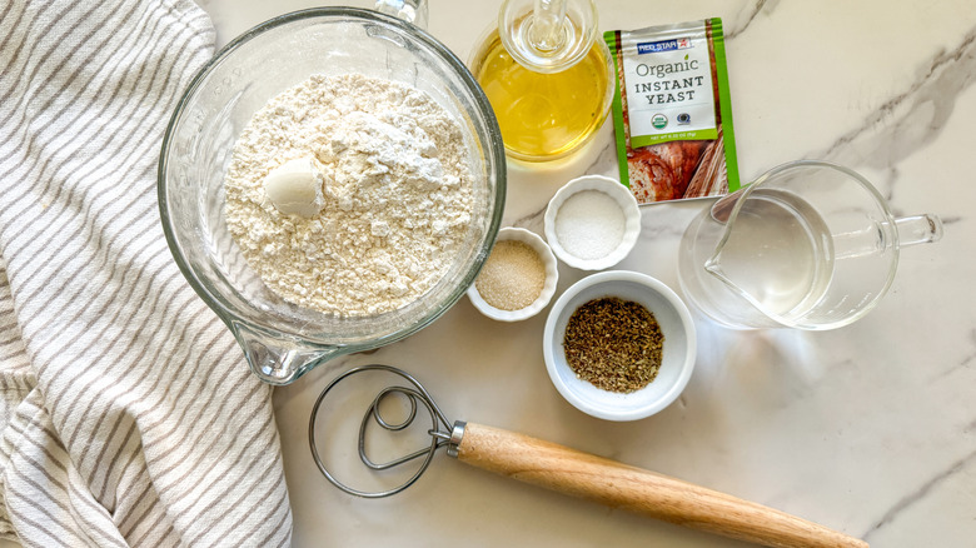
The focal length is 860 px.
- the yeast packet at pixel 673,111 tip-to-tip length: 0.106 m
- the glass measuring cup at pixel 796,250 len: 0.153 m
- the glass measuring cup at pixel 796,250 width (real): 0.095 m
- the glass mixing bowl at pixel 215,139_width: 0.187 m
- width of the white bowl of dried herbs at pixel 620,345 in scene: 0.089 m
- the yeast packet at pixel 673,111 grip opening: 0.071 m
